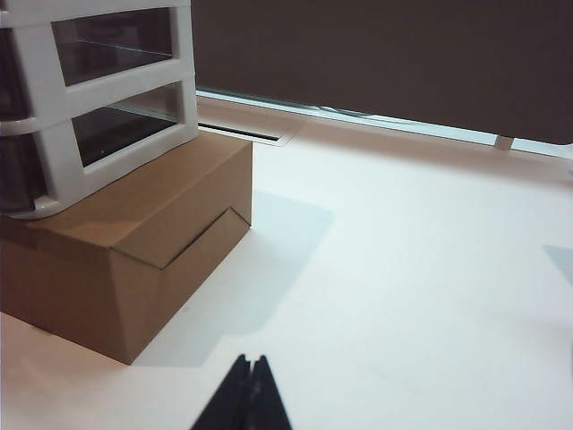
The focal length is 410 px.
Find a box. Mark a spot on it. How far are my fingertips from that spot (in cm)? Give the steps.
Where the fingertips would meet: pixel (253, 372), depth ~ 9.6 cm
Box: pixel (98, 273), depth ~ 22.1 cm
Forward = object depth - fingertip depth = 22.1 - 9.6 = 12.5 cm
Right of the fingertips ~ -9.5 cm
Down from the fingertips ~ -0.5 cm
Distance = sqrt(forward**2 + right**2 + down**2) = sqrt(12.5**2 + (-9.5)**2 + (-0.5)**2) = 15.7 cm
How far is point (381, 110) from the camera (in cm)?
62.9
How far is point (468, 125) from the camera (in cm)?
59.6
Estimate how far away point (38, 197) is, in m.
0.225
